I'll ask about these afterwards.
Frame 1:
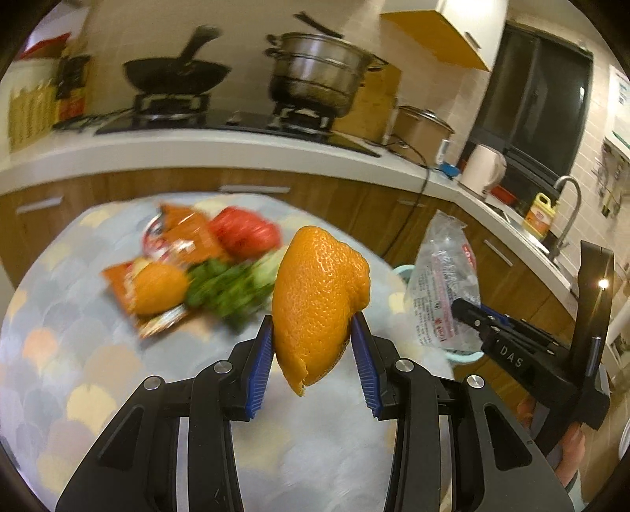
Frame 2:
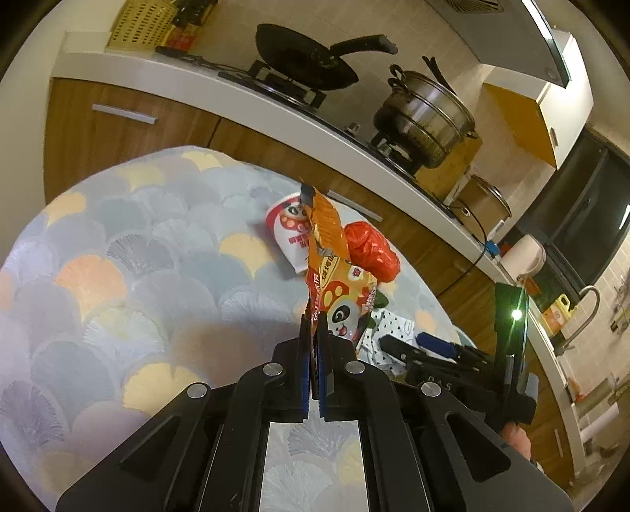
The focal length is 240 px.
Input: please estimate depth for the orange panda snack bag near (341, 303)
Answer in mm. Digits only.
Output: 161
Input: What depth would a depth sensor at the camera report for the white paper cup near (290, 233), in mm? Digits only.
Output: 228
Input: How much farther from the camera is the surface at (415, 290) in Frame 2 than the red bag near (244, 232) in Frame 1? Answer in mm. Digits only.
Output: 112
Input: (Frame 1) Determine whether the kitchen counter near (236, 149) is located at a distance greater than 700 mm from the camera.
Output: no
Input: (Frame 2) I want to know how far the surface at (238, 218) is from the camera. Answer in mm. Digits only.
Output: 245
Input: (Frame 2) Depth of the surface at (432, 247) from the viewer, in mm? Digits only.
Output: 607
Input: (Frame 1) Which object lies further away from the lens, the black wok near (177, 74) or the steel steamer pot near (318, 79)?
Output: steel steamer pot
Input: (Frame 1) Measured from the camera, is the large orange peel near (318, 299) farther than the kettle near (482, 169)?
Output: no
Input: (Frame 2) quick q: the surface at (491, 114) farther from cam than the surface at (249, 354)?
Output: yes
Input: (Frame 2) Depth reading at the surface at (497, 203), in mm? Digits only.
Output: 817
